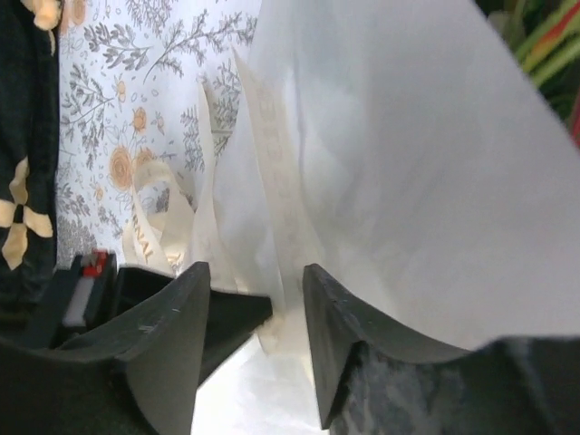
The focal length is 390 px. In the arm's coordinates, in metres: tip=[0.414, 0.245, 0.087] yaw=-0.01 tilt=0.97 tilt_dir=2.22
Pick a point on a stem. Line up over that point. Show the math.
Stem: at (565, 54)
Going straight down, the gripper lands at: (350, 239)
Error right in the image: about 0.081 m
Error up in the image: about 0.078 m
Image right, in the arm's axes = (cos(yaw), sin(yaw)) = (cos(-0.01), sin(-0.01)) = (1.000, -0.010)
Image up, in the arm's axes = (-sin(yaw), cos(yaw)) = (0.010, 1.000)
Move = error right * image right + error up * image up = 0.081 * (1.000, -0.010) + 0.078 * (0.010, 1.000) = (0.082, 0.077) m
Goal = tip + move = (0.414, 0.245) + (0.082, 0.077) = (0.496, 0.322) m
Length of the move = sqrt(0.082^2 + 0.077^2) = 0.112 m
Lined up before moving (within 0.02 m)? 0.112 >= 0.02, so no
